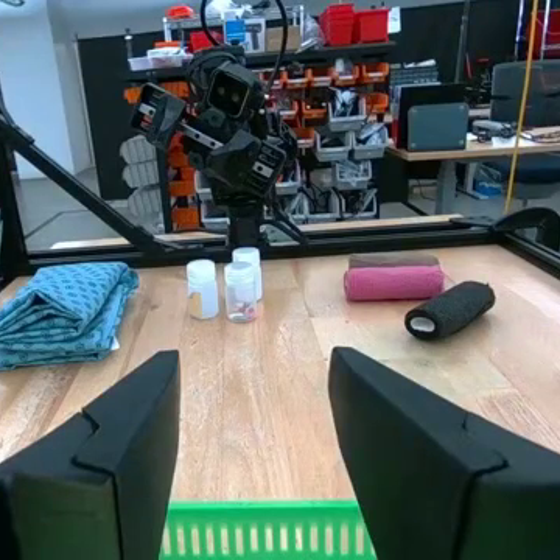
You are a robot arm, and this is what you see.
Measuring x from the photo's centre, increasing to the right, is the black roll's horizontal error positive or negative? Positive
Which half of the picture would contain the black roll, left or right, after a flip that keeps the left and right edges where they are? Right
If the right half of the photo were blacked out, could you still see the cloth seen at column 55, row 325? Yes
